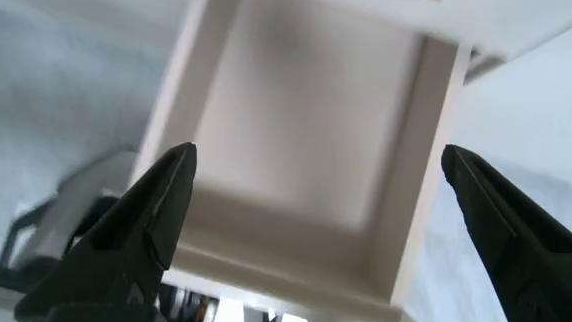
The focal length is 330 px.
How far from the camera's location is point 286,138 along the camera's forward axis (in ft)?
1.673

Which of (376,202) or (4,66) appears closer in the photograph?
(376,202)

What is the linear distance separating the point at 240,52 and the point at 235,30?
0.111ft

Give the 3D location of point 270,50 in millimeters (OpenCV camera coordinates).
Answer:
(-24, -172, 511)

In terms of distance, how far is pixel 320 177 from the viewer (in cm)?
51.1

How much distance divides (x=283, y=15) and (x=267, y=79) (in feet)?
0.347

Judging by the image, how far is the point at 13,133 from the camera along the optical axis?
869 mm

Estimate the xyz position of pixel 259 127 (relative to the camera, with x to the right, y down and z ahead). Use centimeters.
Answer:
(-4.0, -5.2, 51.0)

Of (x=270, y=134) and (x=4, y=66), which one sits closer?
(x=270, y=134)

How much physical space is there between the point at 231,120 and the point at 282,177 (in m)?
0.118

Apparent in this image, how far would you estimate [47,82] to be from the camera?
2.860ft

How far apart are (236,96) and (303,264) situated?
272mm

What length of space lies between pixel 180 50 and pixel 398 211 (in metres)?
0.338

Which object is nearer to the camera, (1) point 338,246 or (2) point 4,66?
(1) point 338,246

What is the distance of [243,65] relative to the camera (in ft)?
1.670

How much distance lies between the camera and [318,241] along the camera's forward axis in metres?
0.511

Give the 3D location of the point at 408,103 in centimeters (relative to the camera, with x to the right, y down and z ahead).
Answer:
(19.2, -9.0, 50.5)

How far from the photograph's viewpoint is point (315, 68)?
1.679ft

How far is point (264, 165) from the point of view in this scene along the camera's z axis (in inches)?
20.21

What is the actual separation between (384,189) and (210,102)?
0.301 m

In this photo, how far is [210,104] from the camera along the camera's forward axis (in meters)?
0.508
